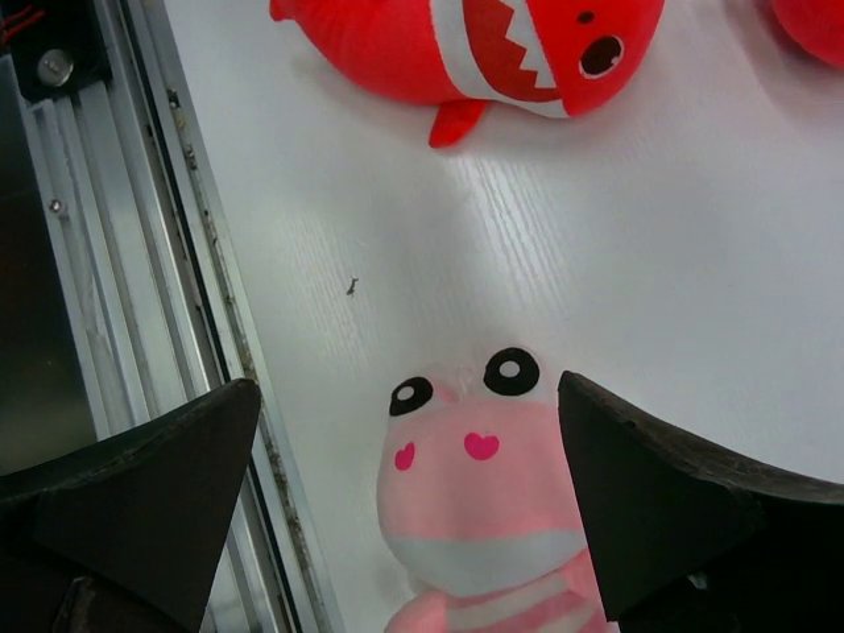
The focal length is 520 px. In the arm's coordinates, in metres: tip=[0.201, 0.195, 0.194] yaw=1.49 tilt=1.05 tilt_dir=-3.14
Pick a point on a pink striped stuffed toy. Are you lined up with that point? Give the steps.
Pink striped stuffed toy: at (479, 514)
Going straight down, the gripper lands at: (451, 397)
Offset right in the picture ≈ 0.014 m
Offset up in the picture ≈ -0.053 m
Picture right, in the arm's axes = (cos(yaw), sin(yaw)) = (cos(1.49), sin(1.49)) = (0.081, 0.997)
Picture up, in the arm's axes = (-sin(yaw), cos(yaw)) = (-0.997, 0.081)
Move = offset right · picture right + offset up · picture up = 0.014 · (0.081, 0.997) + (-0.053) · (-0.997, 0.081) = (0.054, 0.010) m
Target = tip + move = (0.201, 0.195) + (0.054, 0.010) = (0.255, 0.205) m
Length of the move = √(0.054² + 0.010²) = 0.055 m
Lined up (within 0.02 m)? 0.055 ≥ 0.02, so no
